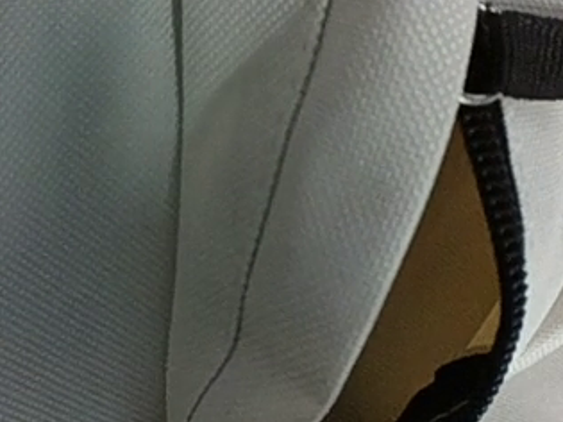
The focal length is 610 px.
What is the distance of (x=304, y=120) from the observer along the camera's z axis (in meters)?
0.08

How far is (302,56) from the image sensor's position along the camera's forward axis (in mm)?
75

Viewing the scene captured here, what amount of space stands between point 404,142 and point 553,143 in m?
0.05

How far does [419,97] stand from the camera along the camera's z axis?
0.07m

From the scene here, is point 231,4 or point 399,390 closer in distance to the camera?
point 231,4

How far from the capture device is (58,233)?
0.259 ft

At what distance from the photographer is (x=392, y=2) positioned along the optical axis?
0.222 feet

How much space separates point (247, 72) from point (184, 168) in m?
0.02

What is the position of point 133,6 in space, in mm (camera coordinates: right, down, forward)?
(-21, -29, 81)

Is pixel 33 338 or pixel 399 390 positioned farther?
pixel 399 390

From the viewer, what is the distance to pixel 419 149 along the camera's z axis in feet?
0.23

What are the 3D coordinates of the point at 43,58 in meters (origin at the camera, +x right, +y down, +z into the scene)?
(-0.031, -0.020, 0.074)

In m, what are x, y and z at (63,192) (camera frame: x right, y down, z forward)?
(-0.029, -0.002, 0.079)

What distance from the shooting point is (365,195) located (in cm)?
7.4

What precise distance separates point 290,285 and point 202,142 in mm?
24

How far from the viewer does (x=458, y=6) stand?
0.07 m

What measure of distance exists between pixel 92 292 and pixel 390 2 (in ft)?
0.18

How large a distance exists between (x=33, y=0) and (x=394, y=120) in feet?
0.16

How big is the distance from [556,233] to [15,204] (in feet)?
0.32

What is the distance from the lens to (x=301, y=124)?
7.6 cm
